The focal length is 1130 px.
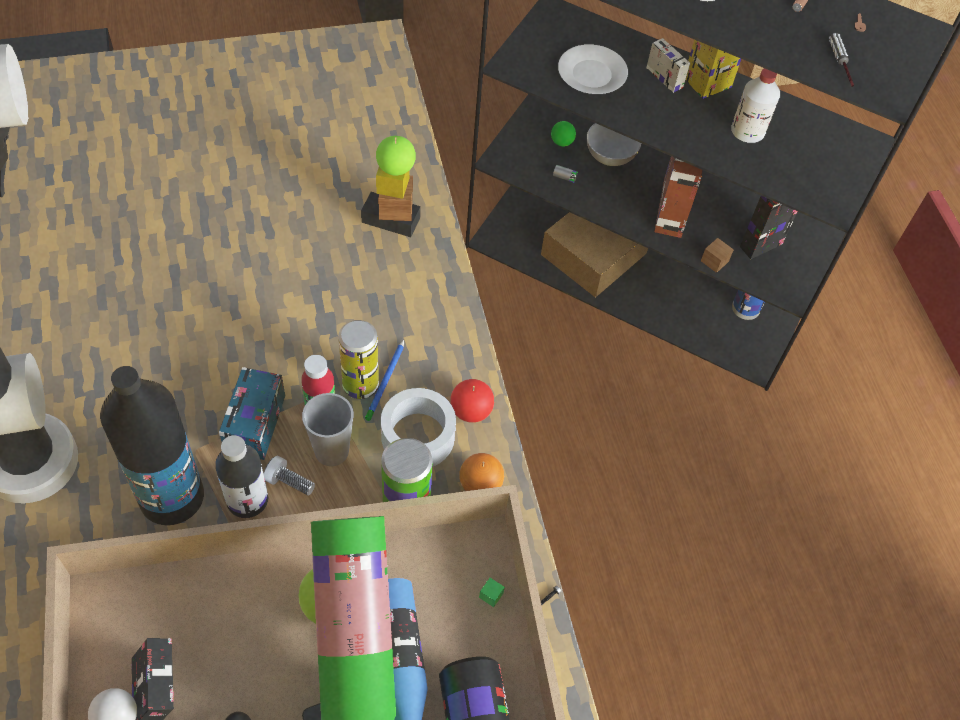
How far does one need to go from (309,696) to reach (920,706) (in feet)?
4.606

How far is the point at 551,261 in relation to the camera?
9.092 ft

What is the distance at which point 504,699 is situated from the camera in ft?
4.462

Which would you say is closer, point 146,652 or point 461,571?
point 146,652

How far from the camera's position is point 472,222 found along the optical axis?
2838 millimetres

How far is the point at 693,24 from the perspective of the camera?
6.538ft

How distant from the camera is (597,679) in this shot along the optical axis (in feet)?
7.328

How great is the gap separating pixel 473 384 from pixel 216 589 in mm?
445

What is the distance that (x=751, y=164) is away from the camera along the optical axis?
2.212 metres

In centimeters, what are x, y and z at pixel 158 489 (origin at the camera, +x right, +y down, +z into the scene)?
(-40.7, 16.4, 142.4)

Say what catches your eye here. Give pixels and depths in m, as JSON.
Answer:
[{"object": "can", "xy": [406, 470], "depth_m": 1.444}]

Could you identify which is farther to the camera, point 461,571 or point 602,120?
point 602,120

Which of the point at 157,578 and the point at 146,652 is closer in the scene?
the point at 146,652

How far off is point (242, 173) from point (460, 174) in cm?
113.4

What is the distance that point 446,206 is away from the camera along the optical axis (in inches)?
72.52

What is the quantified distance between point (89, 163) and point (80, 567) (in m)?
0.720

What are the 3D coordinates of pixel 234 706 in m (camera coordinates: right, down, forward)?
(-0.303, 0.428, 1.390)

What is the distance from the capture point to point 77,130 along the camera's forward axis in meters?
1.882
